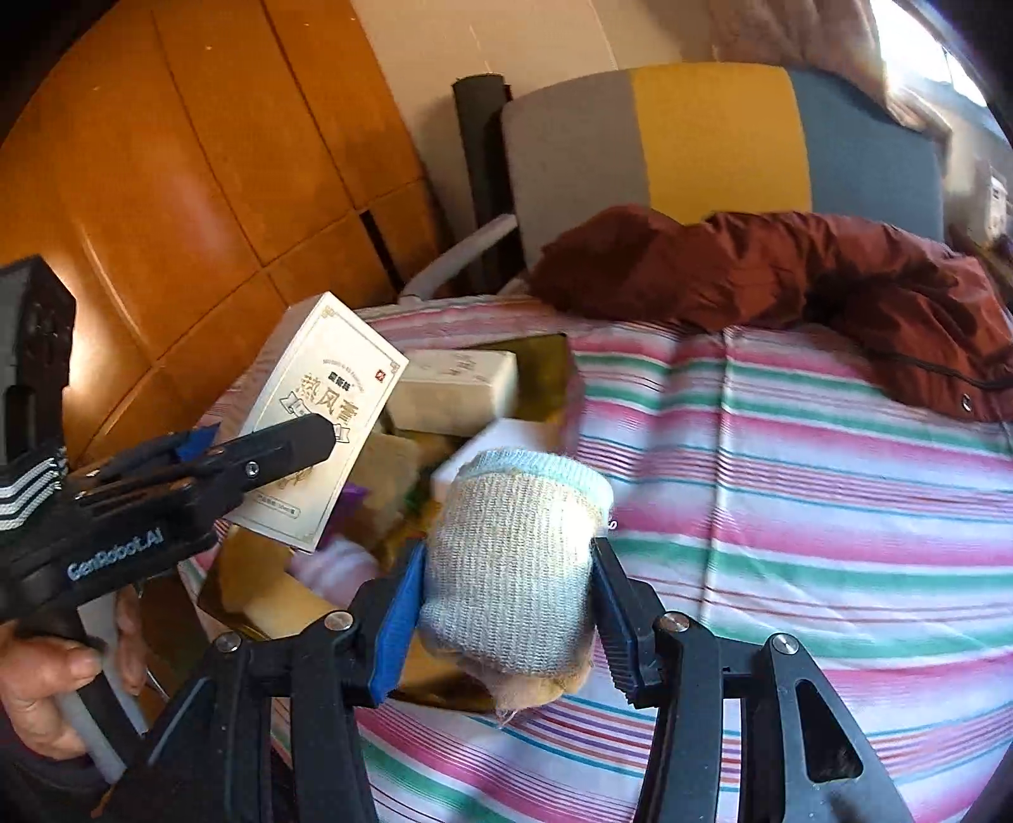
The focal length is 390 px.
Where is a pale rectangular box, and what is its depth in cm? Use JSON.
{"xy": [453, 390], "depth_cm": 28.0}
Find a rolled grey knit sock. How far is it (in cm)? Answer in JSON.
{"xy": [513, 563], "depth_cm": 10.0}
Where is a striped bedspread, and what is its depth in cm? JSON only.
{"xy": [791, 480], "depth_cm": 20.9}
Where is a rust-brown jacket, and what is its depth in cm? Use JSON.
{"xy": [791, 271], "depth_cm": 26.1}
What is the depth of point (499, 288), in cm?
117.3
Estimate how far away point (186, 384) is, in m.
0.720
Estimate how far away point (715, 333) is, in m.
0.328
